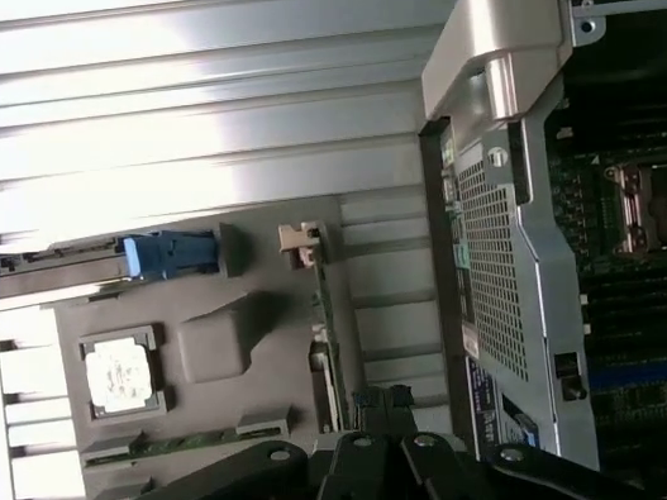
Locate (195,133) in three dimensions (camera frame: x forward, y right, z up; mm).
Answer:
(375, -103, 87)

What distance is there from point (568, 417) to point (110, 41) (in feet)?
1.279

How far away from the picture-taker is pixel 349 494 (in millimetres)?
84

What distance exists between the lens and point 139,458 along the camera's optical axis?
369mm

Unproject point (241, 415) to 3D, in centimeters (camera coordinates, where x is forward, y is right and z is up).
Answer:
(36.8, -6.7, -12.1)

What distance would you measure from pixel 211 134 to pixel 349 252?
0.136 m

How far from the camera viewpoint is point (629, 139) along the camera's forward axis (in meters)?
0.349

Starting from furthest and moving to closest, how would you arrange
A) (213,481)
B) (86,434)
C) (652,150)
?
1. (86,434)
2. (652,150)
3. (213,481)

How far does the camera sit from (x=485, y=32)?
0.672ft

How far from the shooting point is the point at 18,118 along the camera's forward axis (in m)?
0.379

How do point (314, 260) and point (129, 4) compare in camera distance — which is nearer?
point (314, 260)

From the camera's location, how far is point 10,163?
14.91 inches

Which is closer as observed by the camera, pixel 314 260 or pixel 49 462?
pixel 314 260

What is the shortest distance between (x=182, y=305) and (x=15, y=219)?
0.144m

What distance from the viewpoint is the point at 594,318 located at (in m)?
0.350

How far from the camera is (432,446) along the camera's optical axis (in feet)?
0.345

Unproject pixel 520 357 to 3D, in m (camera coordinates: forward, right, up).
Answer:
(0.239, 0.091, -0.052)

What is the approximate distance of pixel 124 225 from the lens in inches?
14.81

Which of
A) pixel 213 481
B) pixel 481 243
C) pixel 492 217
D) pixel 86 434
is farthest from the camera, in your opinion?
pixel 86 434

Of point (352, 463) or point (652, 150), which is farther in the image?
point (652, 150)

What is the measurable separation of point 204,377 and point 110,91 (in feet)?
0.831

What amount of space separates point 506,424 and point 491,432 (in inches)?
0.74

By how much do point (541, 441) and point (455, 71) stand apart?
175 mm
